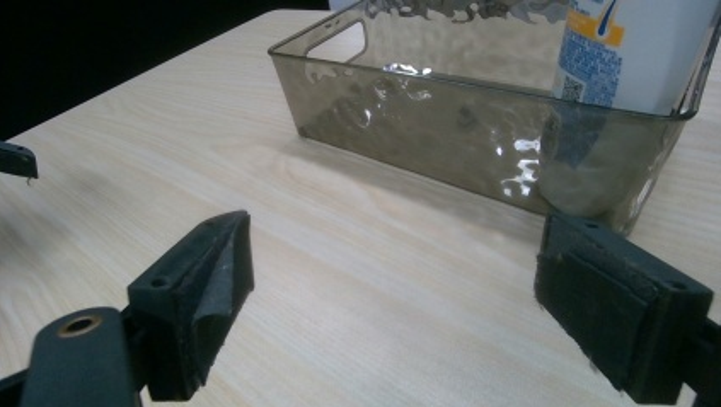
Can you tell how far point [472, 268] is from the camera?
0.203 m
Can you tell how far point [99, 264] is from the camera?
0.254 m
Can you tell how far point [86, 206] is from the camera?
0.309 m
